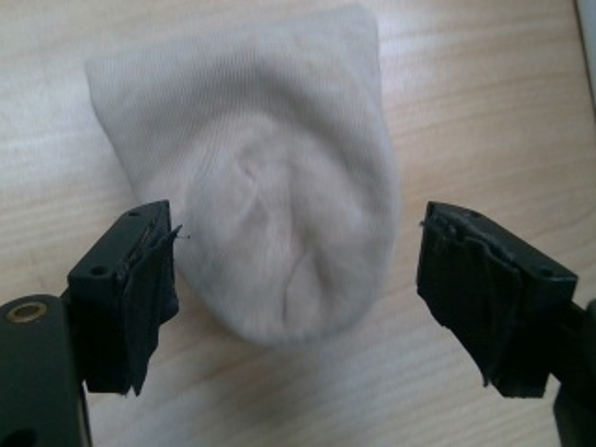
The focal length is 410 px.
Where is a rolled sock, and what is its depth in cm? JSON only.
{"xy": [272, 187], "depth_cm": 12.5}
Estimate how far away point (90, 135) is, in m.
0.133
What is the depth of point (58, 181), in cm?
13.3
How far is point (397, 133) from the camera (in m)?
0.145
